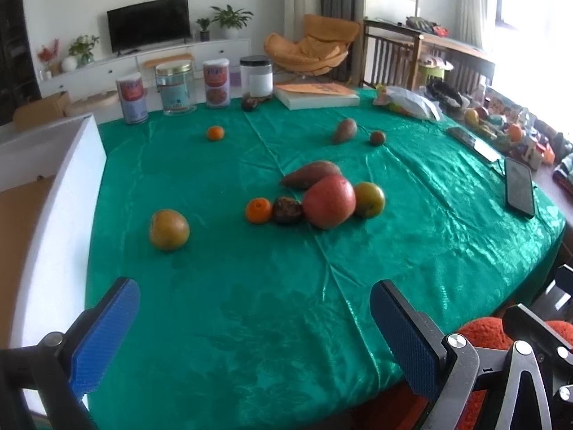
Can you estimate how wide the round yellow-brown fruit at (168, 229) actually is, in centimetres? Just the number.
4.7

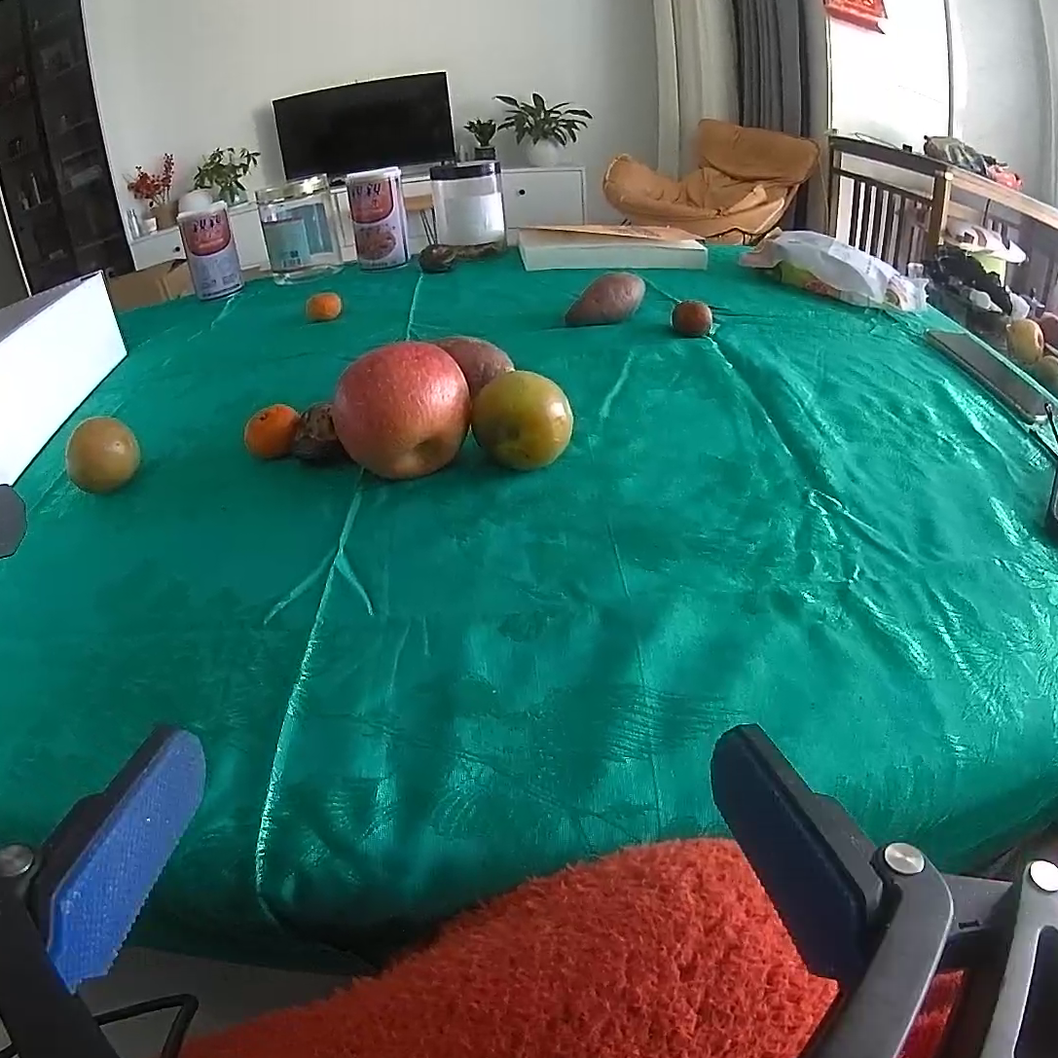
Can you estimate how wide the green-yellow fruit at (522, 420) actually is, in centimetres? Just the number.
4.7

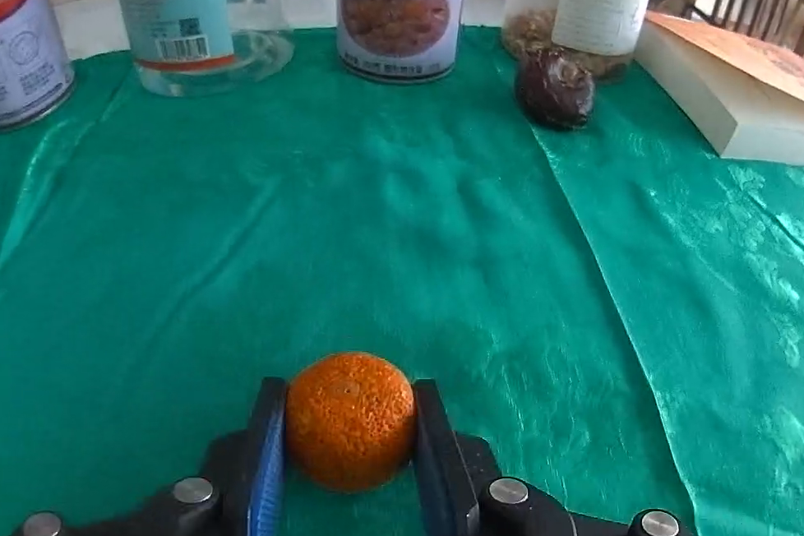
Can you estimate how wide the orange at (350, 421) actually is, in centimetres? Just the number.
2.8

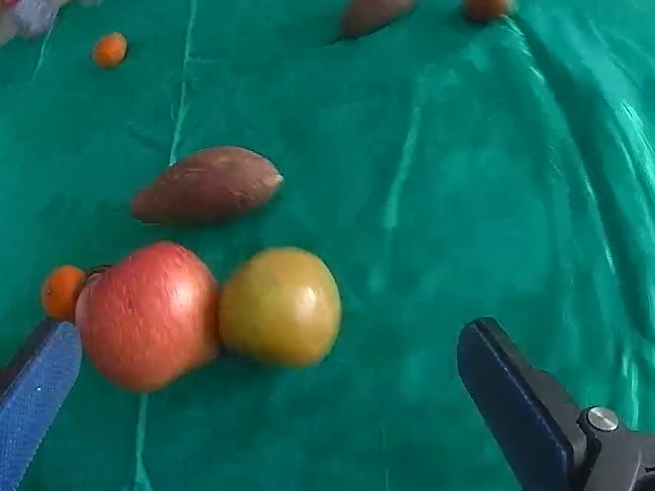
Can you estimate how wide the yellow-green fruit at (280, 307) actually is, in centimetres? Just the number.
5.0

